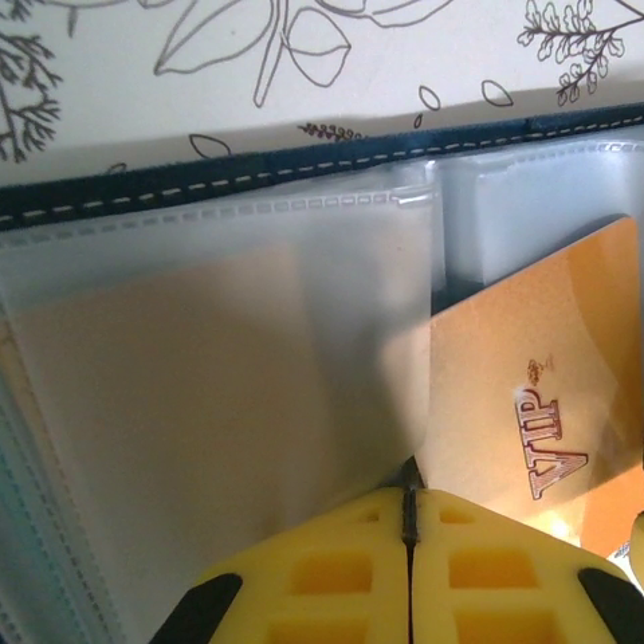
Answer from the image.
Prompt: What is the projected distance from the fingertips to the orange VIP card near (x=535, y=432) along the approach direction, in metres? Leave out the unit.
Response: 0.011

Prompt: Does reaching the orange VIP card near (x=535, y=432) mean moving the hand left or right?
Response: right

